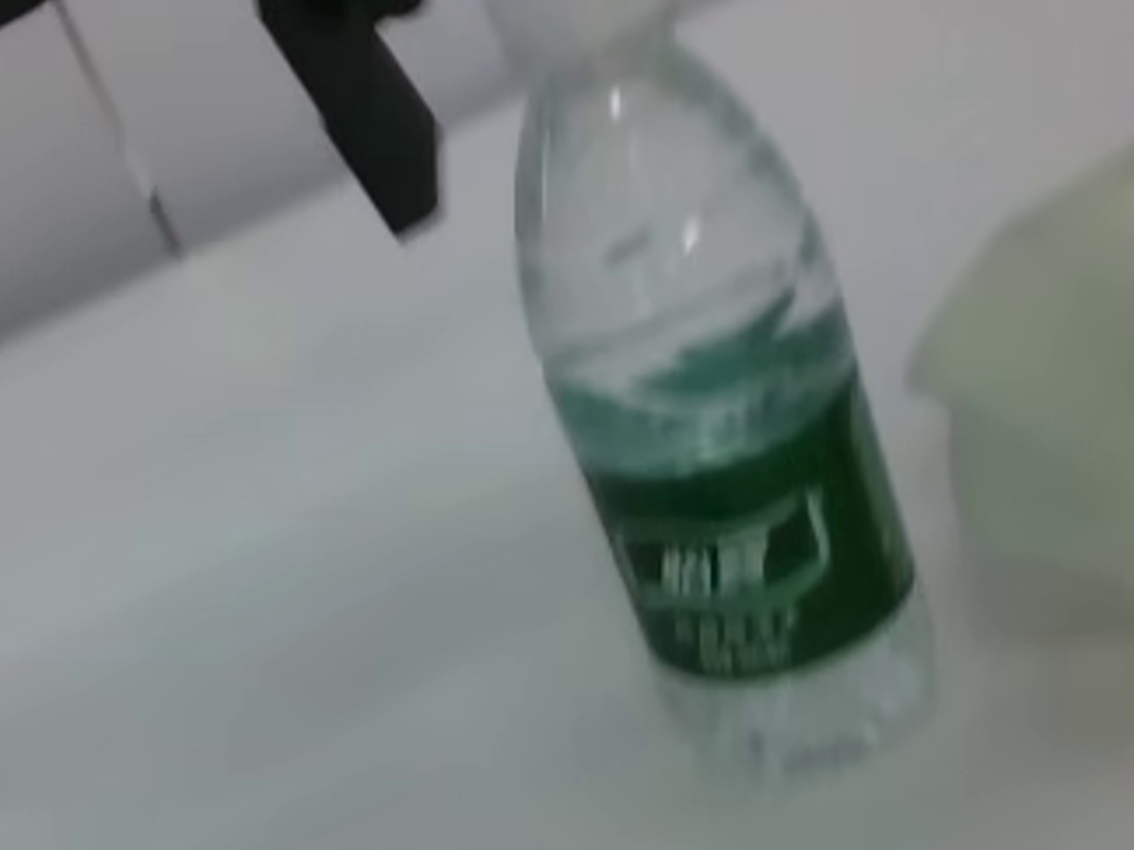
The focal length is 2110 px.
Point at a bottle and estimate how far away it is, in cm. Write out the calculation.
Position in the image: (680, 288)
Edges: (547, 387), (836, 290)
Span in the image = √((836 − 547)² + (387 − 290)²) = 305 px
Physical span ≈ 5.7 cm
Distance = focal length × physical span / span in the image = 2110 × 5.7 / 305 = 39.4 cm
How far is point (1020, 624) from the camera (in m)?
0.464
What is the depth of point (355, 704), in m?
0.529
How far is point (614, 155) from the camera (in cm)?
38.1
